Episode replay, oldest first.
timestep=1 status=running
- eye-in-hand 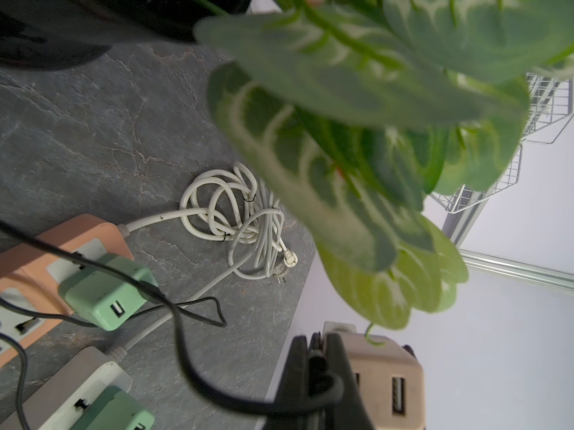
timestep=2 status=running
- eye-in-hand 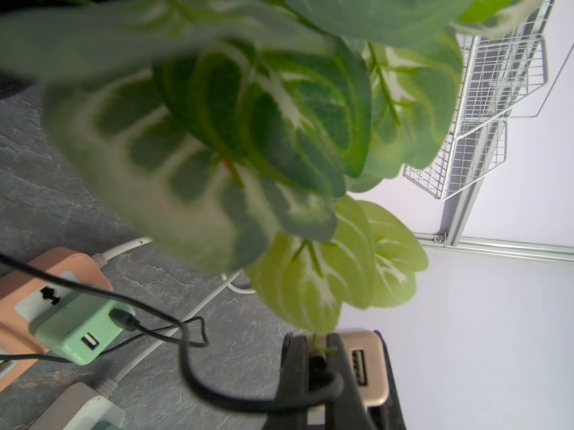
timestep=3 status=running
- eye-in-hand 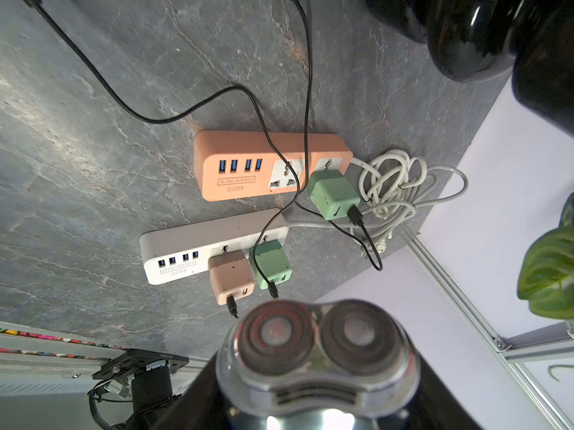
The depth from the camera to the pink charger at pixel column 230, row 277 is 27.3 cm.
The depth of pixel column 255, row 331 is 6.7 cm.
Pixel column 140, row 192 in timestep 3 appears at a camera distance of 22.4 cm.
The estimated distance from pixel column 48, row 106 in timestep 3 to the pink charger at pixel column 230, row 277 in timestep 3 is 18.8 cm.
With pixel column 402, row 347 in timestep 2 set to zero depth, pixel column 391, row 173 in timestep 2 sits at -55.3 cm.
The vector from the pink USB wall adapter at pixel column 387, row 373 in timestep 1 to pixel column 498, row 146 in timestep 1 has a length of 8.7 cm.
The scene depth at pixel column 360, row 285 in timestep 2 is 6.2 cm.
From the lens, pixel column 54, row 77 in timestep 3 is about 14.8 cm away.
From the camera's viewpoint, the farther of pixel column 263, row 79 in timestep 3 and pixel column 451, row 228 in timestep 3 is pixel column 451, row 228 in timestep 3.
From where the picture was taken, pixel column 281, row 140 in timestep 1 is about 5.4 cm away.
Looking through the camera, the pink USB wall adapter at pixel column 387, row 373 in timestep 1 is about 8.9 cm away.
